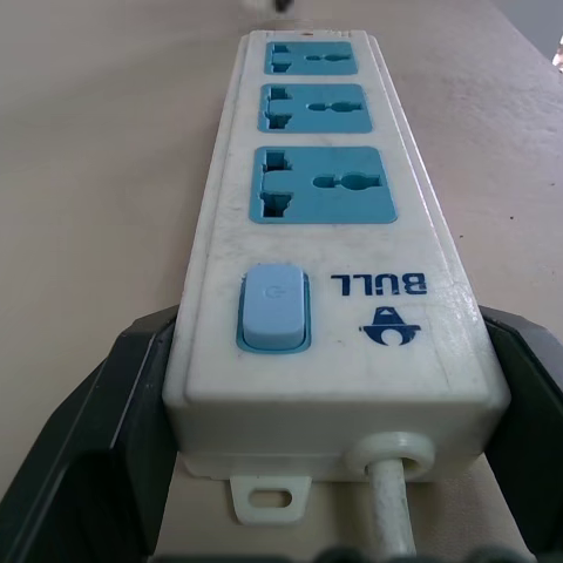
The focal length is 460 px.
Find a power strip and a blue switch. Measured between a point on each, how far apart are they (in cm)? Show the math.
Power strip: at (334, 354), depth ≈ 8.0 cm
Blue switch: at (273, 311), depth ≈ 8.3 cm
Offset in the image plane ≈ 1.3 cm
Depth offset = 8.3 - 8.0 = 0.3 cm
Total distance = sqrt(offset in the image plane^2 + depth offset^2) = sqrt(1.3^2 + 0.3^2) = 1.3 cm
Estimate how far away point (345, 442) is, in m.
0.082
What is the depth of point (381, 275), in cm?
9.2
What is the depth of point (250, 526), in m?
0.095
